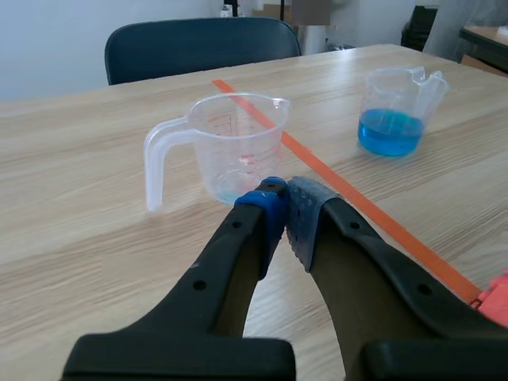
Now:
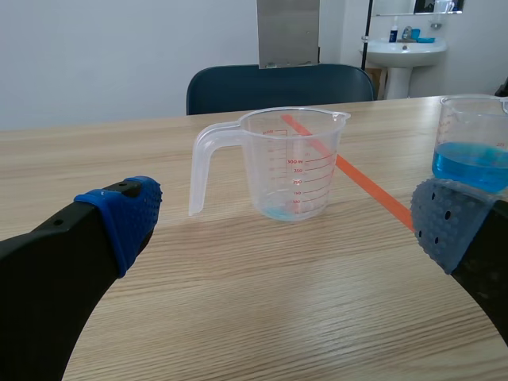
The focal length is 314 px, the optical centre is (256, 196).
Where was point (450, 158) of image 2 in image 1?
[371, 127]
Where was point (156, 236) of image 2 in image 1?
[122, 238]
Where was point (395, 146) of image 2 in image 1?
[325, 110]
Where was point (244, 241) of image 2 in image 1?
[208, 230]
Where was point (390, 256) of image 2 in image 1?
hidden
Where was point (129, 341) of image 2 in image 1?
hidden
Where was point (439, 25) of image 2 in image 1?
out of view
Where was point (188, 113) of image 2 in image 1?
[110, 81]
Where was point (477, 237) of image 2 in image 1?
on the gripper
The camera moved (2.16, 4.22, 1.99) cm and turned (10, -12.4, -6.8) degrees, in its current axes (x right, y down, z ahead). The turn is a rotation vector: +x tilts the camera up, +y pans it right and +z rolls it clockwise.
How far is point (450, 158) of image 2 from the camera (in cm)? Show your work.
Same point in image 1: (371, 127)
Lens distortion: small
Without the rotation = (371, 127) rotated by (-10, 12.4, 6.8) degrees = (458, 198)
Parallax in y = 198 - 158 = 40 px
Pixels from centre = 198 - 196 = 2 px
Depth = (focal length * move down - pixels from centre * move ahead) / parallax = (314 * 4.22 - 2 * 1.99) / 40 = (1325.08 - 3.98) / 40 = 1321.1 / 40 = 33.0 cm
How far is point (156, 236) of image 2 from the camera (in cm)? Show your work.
Same point in image 1: (122, 238)
Lens distortion: small
Without the rotation = (122, 238) rotated by (-10, 12.4, 6.8) degrees = (187, 279)
Parallax in y = 279 - 236 = 43 px
Pixels from centre = 279 - 196 = 83 px
Depth = (focal length * move down - pixels from centre * move ahead) / parallax = (314 * 4.22 - 83 * 1.99) / 43 = (1325.08 - 165.17) / 43 = 1159.91 / 43 = 27.0 cm
